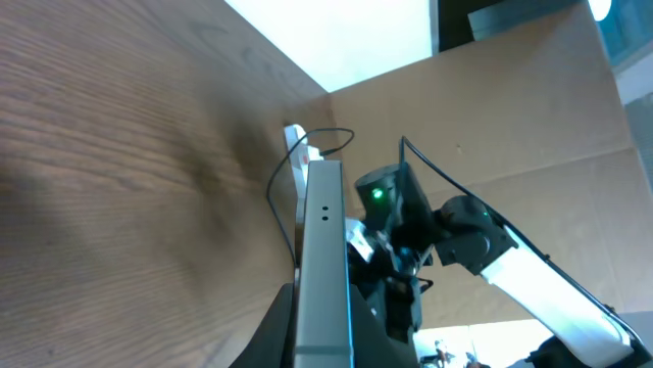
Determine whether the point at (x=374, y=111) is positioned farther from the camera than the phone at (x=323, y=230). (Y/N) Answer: Y
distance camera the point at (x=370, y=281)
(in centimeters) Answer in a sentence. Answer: The distance between the lens and the point at (x=370, y=281) is 31.4 cm.
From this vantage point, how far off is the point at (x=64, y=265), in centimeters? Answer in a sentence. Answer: The depth of the point at (x=64, y=265) is 25.2 cm.
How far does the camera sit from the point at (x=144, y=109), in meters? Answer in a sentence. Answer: The point at (x=144, y=109) appears at a camera distance of 0.361 m.
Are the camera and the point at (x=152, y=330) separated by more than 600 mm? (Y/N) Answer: N
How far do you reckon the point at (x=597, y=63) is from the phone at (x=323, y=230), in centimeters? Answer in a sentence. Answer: From the point at (x=597, y=63) to the phone at (x=323, y=230) it is 110.9 cm.
